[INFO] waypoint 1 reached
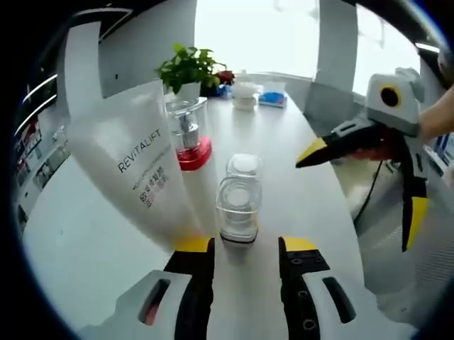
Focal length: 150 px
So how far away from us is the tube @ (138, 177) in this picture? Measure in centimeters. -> 5.6
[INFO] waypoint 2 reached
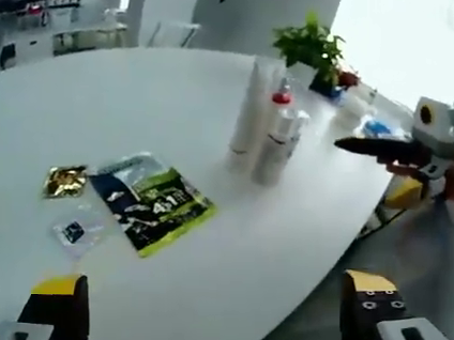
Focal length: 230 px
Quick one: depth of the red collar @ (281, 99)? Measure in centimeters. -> 34.2
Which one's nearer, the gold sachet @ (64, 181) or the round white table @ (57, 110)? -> gold sachet
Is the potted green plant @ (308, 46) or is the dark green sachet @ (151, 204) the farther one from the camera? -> potted green plant
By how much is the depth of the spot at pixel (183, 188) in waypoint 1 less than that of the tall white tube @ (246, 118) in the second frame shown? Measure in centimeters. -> 23.3
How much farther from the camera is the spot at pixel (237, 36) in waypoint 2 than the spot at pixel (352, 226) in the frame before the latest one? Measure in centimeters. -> 253.1
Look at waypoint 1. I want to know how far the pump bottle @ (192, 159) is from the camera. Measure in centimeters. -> 11.1
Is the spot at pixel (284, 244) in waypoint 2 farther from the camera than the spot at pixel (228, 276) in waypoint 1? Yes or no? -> Yes
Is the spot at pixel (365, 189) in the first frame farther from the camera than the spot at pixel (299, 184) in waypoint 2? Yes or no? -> Yes
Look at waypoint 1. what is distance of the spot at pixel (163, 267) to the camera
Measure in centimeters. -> 14.9
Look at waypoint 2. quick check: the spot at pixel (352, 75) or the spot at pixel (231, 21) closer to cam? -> spot at pixel (352, 75)
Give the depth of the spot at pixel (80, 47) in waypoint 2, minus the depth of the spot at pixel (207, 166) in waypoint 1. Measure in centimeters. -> 305.0
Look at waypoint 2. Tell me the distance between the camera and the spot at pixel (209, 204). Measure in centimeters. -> 30.5
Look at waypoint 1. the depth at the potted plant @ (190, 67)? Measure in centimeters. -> 60.2
